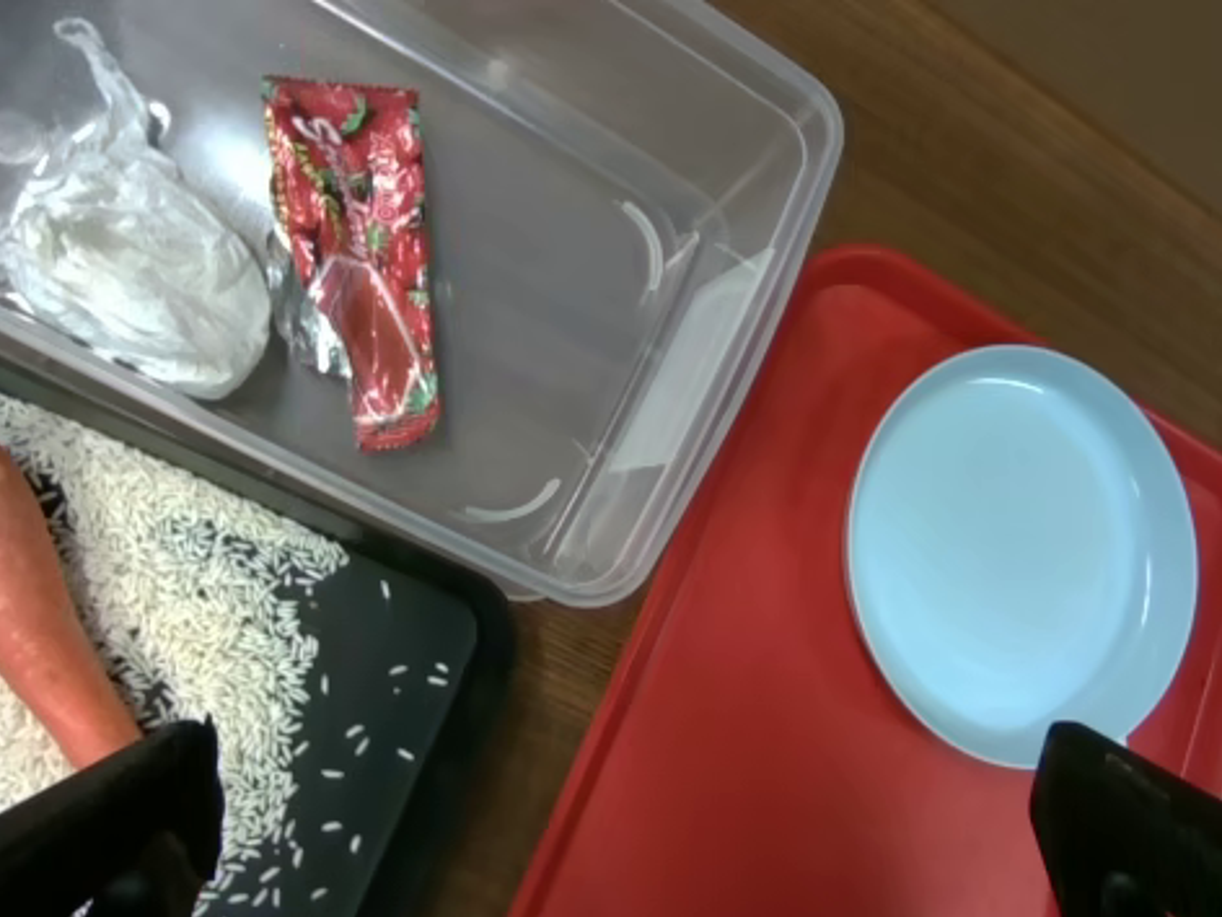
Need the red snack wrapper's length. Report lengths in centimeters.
13.6 cm
